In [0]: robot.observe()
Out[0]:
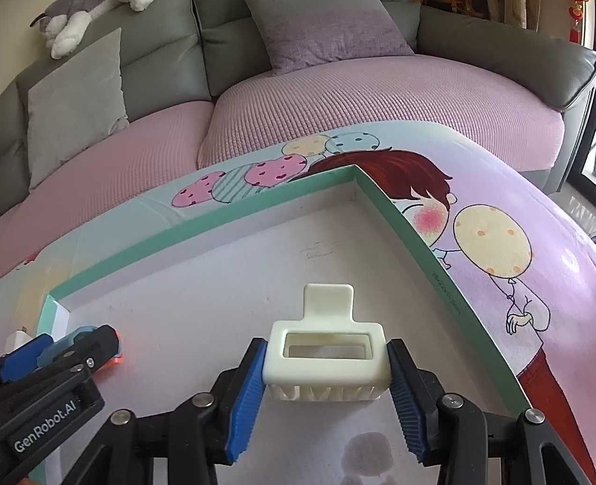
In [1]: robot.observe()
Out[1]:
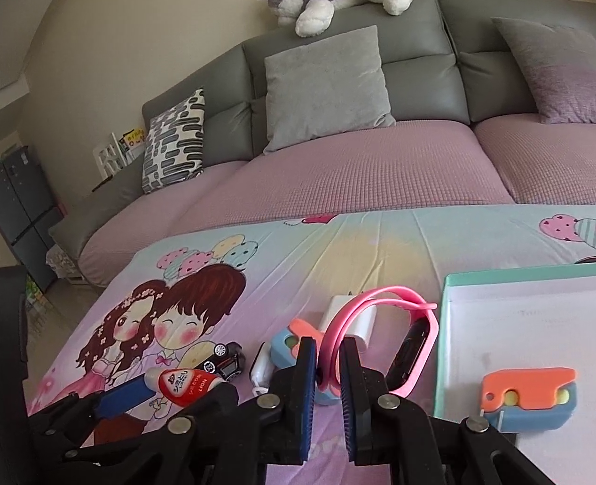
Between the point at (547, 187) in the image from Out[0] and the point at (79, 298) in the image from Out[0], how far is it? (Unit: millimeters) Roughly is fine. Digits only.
928
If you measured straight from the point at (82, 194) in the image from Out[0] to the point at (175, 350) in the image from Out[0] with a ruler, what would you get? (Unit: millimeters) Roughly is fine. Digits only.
436
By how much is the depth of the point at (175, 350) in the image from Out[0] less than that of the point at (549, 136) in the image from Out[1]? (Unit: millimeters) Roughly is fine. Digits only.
258
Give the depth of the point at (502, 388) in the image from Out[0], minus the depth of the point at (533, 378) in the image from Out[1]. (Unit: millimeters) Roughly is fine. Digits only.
-28
